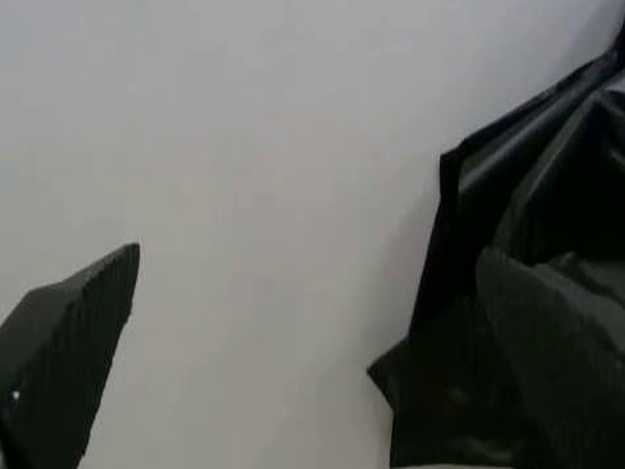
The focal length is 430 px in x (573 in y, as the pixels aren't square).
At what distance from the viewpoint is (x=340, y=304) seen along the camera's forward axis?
1.502ft

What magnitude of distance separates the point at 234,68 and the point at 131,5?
100 millimetres

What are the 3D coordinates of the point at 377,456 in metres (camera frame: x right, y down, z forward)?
(0.076, 0.196, 0.505)

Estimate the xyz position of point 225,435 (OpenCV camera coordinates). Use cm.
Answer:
(-10.1, 17.5, 48.2)

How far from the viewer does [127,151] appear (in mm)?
401

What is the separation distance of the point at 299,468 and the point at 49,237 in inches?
13.31

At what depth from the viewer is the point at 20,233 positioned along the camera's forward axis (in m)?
0.408

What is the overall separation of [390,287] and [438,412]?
0.111 m

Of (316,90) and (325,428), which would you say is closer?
(316,90)

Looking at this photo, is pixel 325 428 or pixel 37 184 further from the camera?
pixel 325 428

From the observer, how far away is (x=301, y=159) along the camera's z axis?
42.0 cm

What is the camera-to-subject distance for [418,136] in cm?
42.7

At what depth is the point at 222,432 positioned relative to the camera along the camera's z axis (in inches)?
18.93

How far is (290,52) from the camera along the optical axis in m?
0.398

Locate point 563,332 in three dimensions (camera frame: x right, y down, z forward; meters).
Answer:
(0.050, 0.015, 0.090)

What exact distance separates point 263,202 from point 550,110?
267 millimetres

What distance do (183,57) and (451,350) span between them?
0.337 meters

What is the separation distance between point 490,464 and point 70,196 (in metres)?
0.502

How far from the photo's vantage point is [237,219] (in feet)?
1.402

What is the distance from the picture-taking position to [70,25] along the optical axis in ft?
1.220
